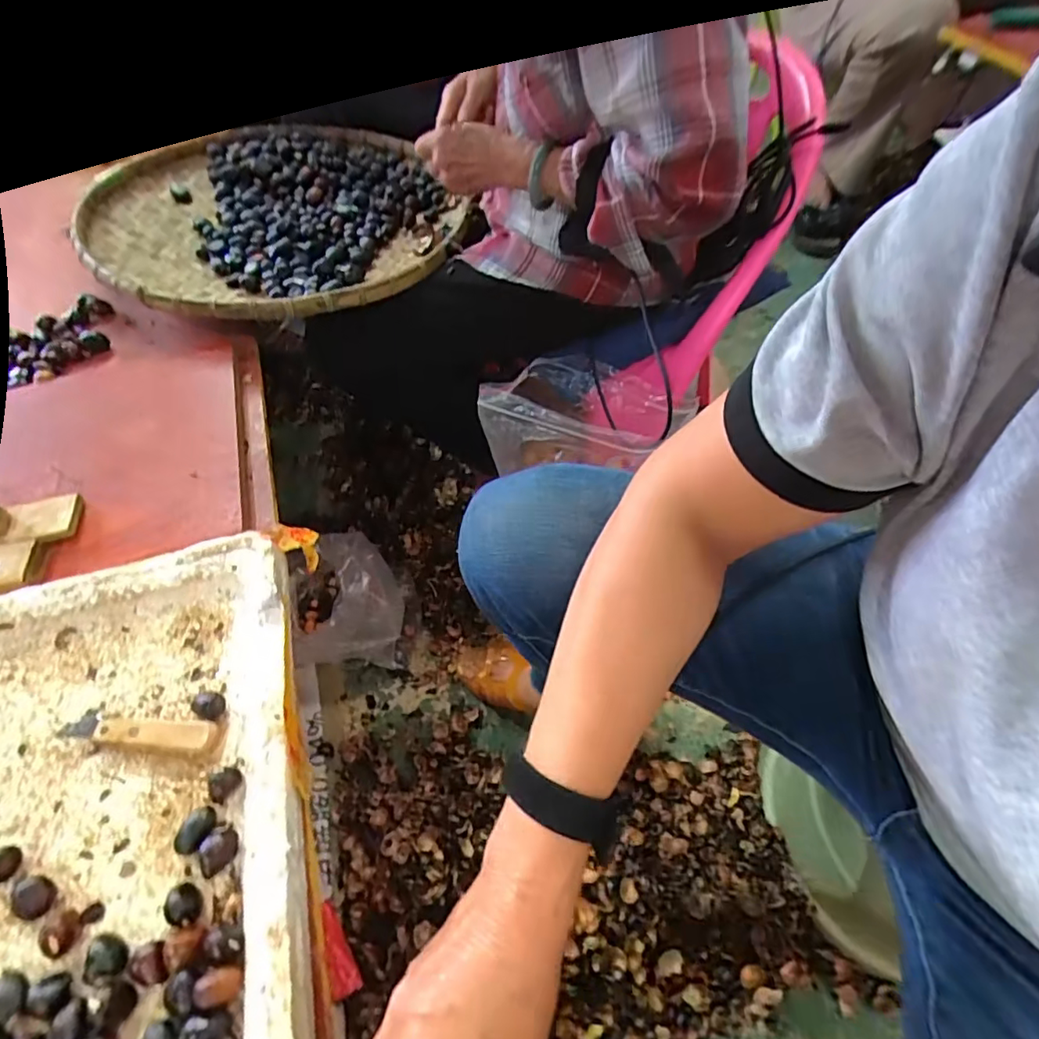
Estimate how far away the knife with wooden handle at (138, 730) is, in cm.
42.1
